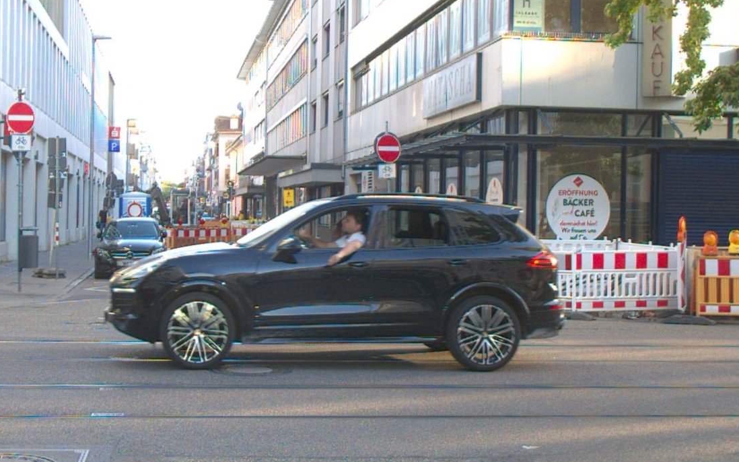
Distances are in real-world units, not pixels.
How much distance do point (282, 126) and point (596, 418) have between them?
61.5 meters

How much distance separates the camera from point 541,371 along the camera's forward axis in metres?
11.0

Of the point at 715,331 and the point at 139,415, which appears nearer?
the point at 139,415

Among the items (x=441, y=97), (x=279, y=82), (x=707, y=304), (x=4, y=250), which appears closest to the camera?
(x=707, y=304)

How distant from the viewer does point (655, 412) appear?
8.95 meters

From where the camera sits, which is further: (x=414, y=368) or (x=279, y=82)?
(x=279, y=82)

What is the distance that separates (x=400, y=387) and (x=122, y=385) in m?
2.49

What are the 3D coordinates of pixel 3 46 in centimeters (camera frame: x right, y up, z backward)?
(-962, 463, -2778)

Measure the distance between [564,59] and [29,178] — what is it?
19.5 metres

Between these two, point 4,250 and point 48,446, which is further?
point 4,250

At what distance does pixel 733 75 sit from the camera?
19.7 metres

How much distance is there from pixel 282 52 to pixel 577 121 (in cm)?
4363

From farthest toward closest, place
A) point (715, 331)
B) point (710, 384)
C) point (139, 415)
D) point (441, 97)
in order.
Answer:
point (441, 97)
point (715, 331)
point (710, 384)
point (139, 415)

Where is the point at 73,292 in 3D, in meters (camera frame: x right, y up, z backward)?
(-5.86, -1.16, -21.16)

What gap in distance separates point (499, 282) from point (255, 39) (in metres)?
69.6

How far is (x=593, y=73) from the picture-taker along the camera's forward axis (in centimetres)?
2309

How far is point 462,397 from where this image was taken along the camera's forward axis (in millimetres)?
9429

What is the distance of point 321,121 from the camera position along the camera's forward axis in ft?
163

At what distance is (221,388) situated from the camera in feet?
31.5

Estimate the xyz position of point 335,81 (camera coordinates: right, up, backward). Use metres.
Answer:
(-1.42, 5.97, -45.68)

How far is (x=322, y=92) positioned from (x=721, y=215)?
27829 mm

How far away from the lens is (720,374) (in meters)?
11.2

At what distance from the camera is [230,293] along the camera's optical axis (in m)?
10.7
